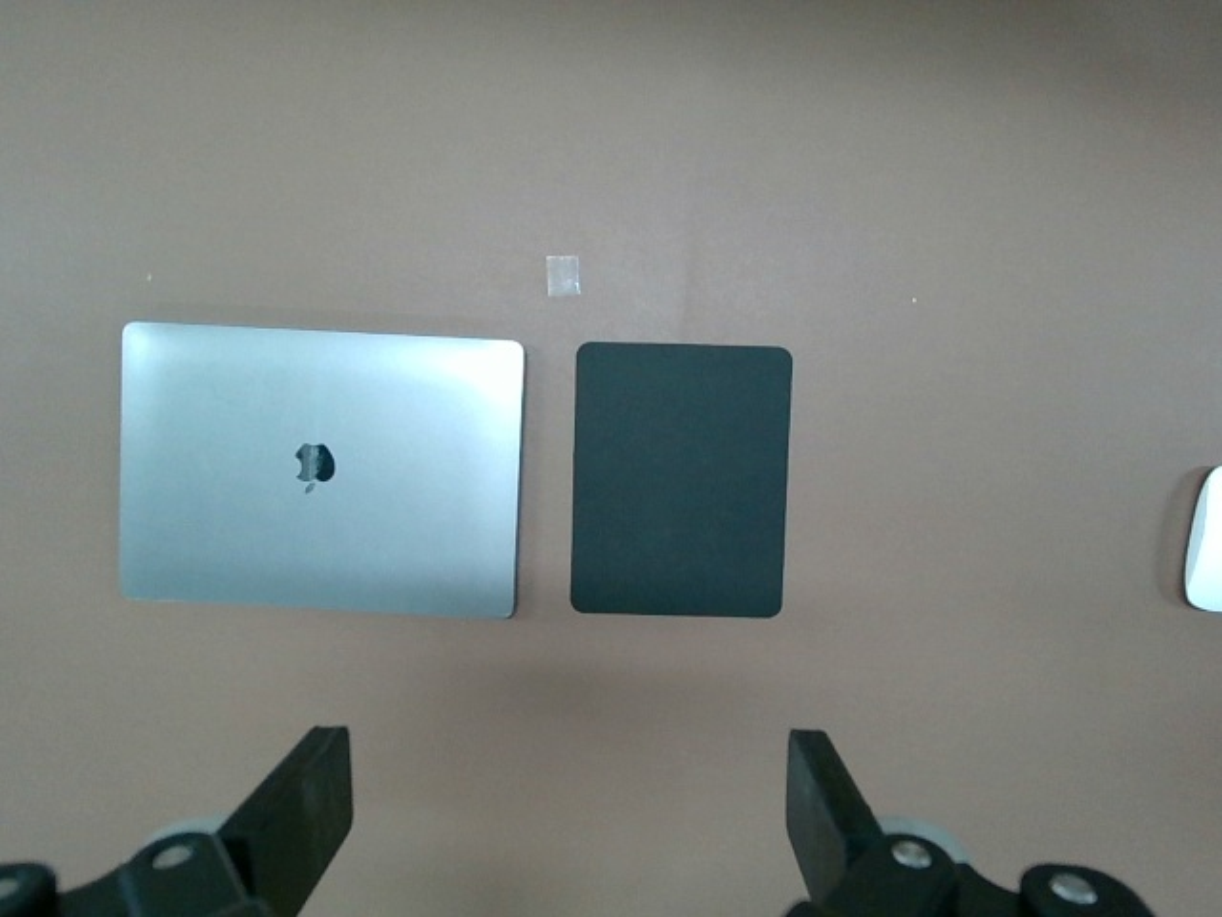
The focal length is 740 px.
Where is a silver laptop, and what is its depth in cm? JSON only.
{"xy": [319, 469], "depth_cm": 55.6}
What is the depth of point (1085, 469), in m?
0.564
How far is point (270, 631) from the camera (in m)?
0.576
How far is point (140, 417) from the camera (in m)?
0.553
